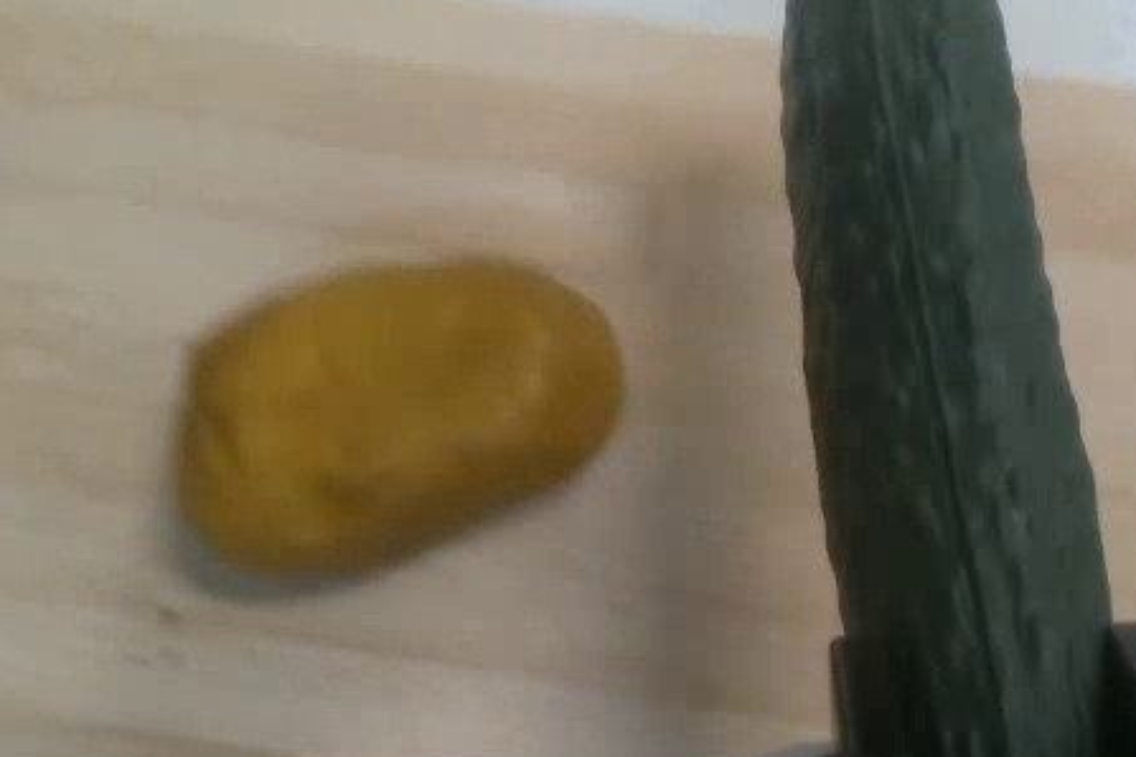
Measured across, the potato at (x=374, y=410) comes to six centimetres.
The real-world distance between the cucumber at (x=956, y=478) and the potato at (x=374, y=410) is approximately fifteen centimetres.
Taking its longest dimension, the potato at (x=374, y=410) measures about nine centimetres.
